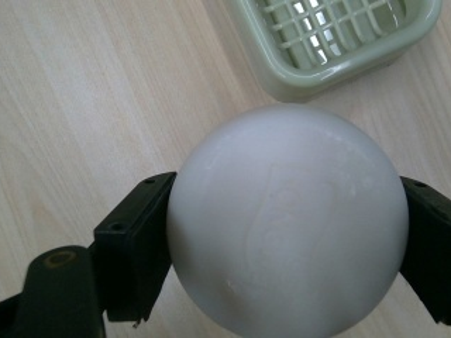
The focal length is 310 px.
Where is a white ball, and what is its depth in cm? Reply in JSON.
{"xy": [288, 228], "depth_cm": 7.0}
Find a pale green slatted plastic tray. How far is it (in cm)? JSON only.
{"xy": [316, 41], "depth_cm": 14.8}
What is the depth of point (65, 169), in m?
0.169
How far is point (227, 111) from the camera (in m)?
0.168
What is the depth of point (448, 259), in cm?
6.8
